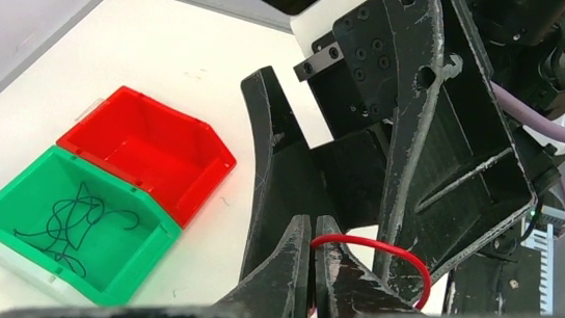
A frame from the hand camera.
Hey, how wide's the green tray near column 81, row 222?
~4.7 inches
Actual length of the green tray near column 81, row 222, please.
~7.2 inches
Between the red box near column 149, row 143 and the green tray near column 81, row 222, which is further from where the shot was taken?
the red box
